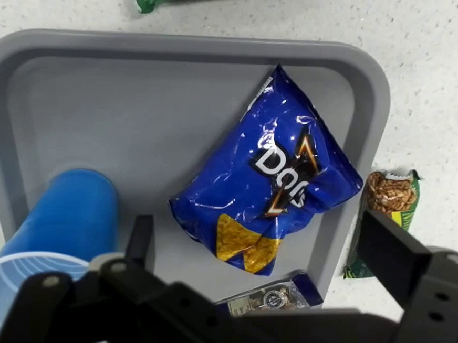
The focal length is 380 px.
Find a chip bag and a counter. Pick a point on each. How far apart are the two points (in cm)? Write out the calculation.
Chip bag: at (245, 168), depth ≈ 27.6 cm
Counter: at (449, 78), depth ≈ 29.3 cm
Difference across the image ≈ 17.3 cm
Depth difference = 29.3 − 27.6 = 1.7 cm
Total distance = √(difference across the image² + depth difference²) = √(17.3² + 1.7²) = 17.4 cm
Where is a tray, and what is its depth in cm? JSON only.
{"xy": [150, 115], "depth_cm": 29.6}
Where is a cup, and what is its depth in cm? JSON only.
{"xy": [76, 215], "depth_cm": 25.2}
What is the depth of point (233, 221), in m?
0.28
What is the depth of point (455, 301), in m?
0.09
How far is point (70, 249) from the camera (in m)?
0.22
